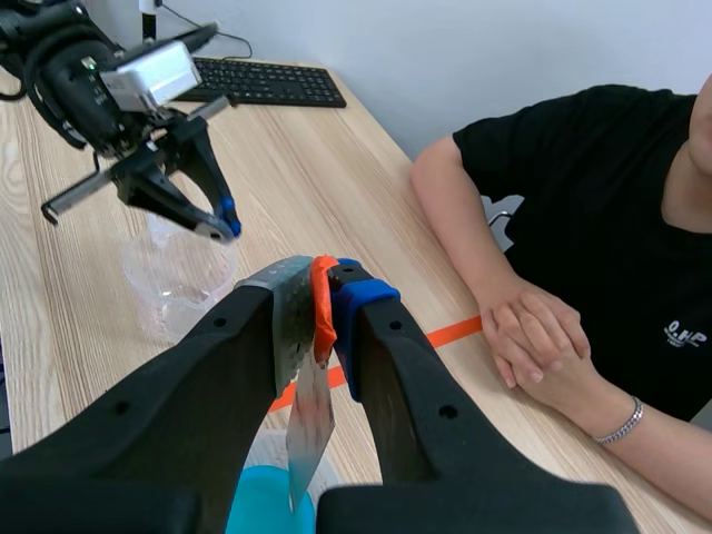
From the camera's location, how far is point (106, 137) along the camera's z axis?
0.300m

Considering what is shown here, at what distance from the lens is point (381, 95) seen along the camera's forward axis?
92.1cm

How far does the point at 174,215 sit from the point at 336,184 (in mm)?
367

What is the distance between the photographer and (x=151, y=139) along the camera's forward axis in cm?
31.6

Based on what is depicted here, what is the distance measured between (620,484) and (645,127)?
420 millimetres

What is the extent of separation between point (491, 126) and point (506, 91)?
0.243m

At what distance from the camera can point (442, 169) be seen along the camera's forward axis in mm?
659

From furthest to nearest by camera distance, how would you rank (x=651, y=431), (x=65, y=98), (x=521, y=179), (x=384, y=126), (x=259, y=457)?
(x=384, y=126) > (x=521, y=179) > (x=651, y=431) > (x=259, y=457) > (x=65, y=98)

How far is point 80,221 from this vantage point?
473 millimetres

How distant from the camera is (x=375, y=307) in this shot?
0.327 ft

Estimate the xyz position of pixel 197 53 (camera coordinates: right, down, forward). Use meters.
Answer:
(-0.359, -0.457, 0.936)

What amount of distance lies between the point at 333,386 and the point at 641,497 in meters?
0.356

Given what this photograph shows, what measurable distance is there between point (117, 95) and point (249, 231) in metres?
0.288

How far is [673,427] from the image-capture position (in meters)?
0.469

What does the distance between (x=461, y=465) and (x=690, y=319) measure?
61.4 centimetres

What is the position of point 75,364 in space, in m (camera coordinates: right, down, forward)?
(-0.250, 0.087, 0.374)

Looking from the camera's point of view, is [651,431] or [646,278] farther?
[646,278]

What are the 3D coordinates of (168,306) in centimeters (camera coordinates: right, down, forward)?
(-16.1, 3.5, 36.0)

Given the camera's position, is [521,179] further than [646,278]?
Yes

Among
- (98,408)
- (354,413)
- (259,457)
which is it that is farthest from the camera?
(354,413)

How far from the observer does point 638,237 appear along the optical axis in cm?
54.2

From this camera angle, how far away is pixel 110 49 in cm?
30.5

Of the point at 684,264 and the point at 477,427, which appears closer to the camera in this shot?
the point at 477,427
